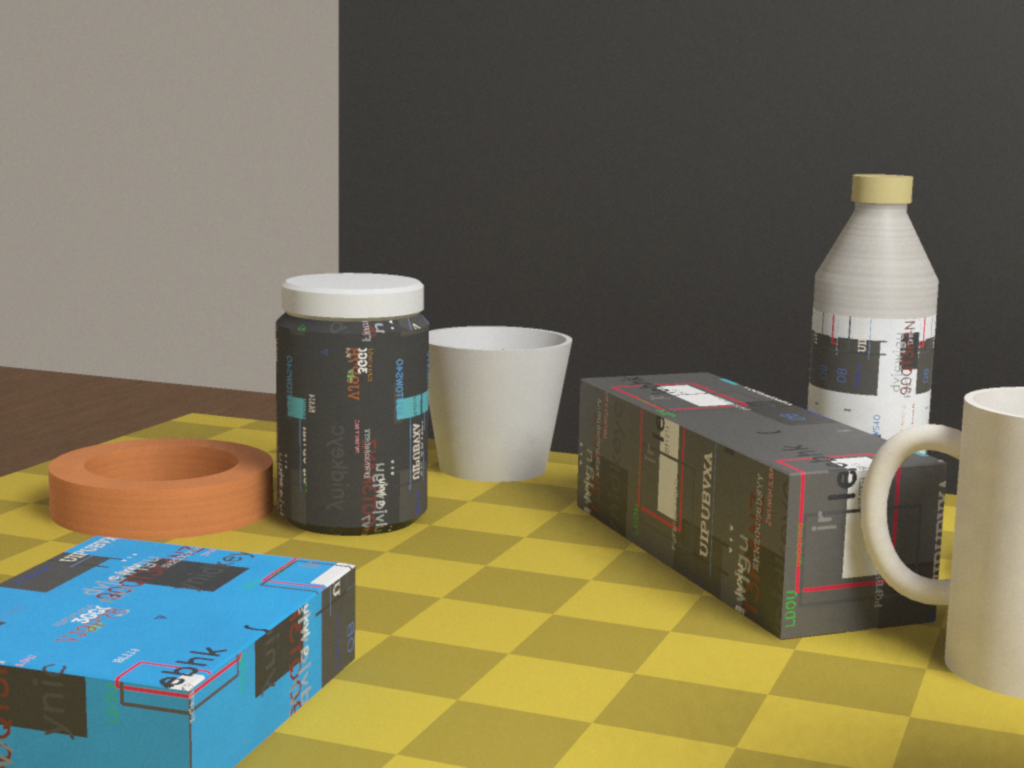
farther from camera (the cup at pixel (x=495, y=399) vs the mug at pixel (x=978, y=536)) ... The cup
estimated depth of the bottle at pixel (x=874, y=316) ... 779 mm
camera depth of the surface at (x=831, y=287) ... 790 mm
the box at pixel (x=755, y=500) distance from lens ... 627 mm
distance from camera to the surface at (x=144, y=759) ... 463 mm
farther object (the surface at (x=79, y=760) | the surface at (x=947, y=543)) ... The surface at (x=947, y=543)
farther object (the surface at (x=287, y=688) | the surface at (x=642, y=510)) ... The surface at (x=642, y=510)
